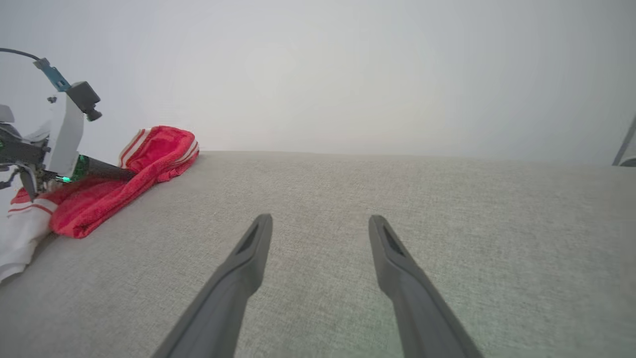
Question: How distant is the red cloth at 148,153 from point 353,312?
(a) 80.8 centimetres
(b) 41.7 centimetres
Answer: (b) 41.7 centimetres

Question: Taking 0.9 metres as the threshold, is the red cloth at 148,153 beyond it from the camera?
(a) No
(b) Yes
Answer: (a) No

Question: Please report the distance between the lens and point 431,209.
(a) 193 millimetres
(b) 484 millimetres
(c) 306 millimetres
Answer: (a) 193 millimetres

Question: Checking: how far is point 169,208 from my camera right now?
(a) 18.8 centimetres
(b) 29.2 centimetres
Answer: (b) 29.2 centimetres

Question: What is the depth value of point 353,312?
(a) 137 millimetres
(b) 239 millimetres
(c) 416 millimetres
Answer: (a) 137 millimetres

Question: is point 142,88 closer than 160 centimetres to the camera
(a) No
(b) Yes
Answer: (b) Yes

